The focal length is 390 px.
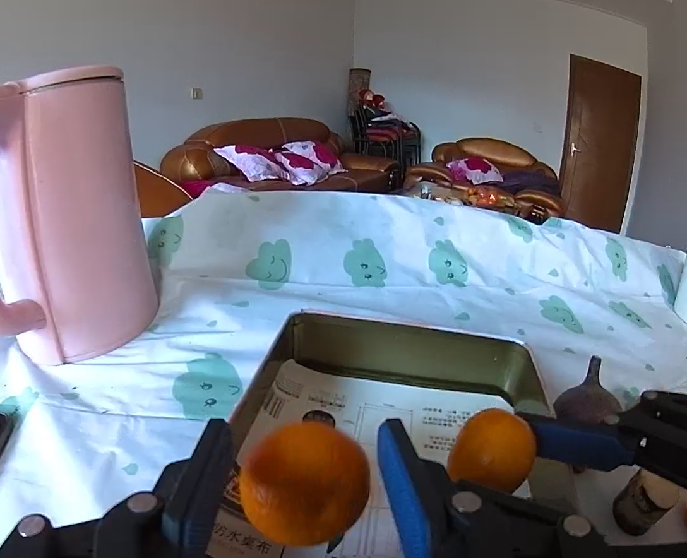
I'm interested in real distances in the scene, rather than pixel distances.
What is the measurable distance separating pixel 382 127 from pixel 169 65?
239.6 centimetres

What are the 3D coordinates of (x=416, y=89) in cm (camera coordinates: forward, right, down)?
(416.7, 90.2, -227.5)

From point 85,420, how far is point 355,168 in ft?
11.275

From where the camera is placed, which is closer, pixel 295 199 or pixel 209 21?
pixel 295 199

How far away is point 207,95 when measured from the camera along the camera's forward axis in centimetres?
262.2

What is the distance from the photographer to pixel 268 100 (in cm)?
323.4

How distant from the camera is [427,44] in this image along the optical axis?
3909 millimetres

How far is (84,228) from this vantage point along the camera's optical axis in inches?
8.82

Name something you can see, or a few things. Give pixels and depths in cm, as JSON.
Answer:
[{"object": "pink kettle", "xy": [50, 214], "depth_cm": 20.0}, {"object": "tin tray", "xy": [528, 367], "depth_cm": 20.6}]

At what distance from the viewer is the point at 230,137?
103.41 inches

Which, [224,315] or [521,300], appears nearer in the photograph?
[224,315]

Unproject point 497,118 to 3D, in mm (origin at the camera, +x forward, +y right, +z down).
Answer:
(3867, 1751, -1840)

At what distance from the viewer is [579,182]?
3674 mm

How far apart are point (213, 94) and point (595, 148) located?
387.1 centimetres

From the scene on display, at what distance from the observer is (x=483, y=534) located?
0.204 ft

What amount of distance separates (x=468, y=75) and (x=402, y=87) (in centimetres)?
81.2

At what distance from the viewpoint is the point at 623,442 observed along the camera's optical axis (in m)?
0.108
